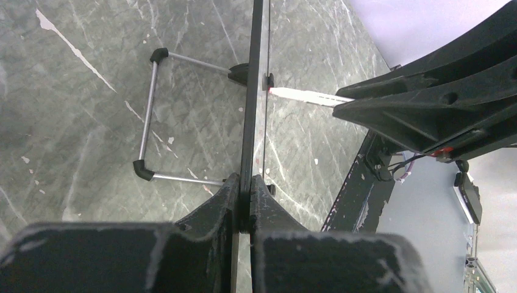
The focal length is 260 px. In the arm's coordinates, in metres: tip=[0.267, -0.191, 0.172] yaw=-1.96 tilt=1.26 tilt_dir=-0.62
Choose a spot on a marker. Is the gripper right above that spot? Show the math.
Marker: pixel (325, 100)
Spot straight below the gripper: (161, 201)
Error right in the image ≈ 0.076 m
Error up in the image ≈ 0.073 m
Image right, in the arm's axes = (cos(yaw), sin(yaw)) = (cos(-1.96), sin(-1.96)) = (-0.379, -0.925)
Image up, in the arm's axes = (-sin(yaw), cos(yaw)) = (0.925, -0.379)
Move = error right · image right + error up · image up = 0.076 · (-0.379, -0.925) + 0.073 · (0.925, -0.379) = (0.039, -0.098) m
Goal = tip + move = (0.267, -0.191) + (0.039, -0.098) = (0.306, -0.289) m
Length of the move = √(0.039² + (-0.098)²) = 0.105 m
Lined up (within 0.02 m)? 0.105 ≥ 0.02, so no
